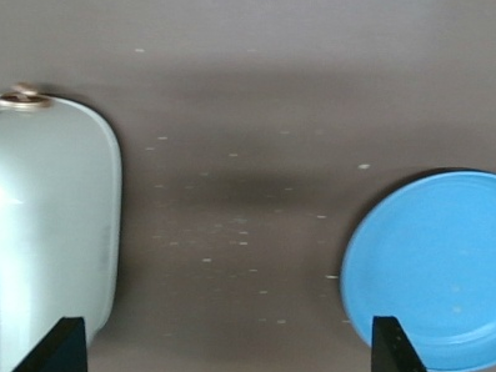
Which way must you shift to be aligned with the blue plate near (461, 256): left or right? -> Right
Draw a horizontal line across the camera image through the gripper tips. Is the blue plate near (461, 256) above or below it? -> Above
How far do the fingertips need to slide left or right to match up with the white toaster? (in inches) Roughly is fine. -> 5 in left
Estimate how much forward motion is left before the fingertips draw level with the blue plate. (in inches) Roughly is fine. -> 11 in
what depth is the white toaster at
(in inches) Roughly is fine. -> 11 in
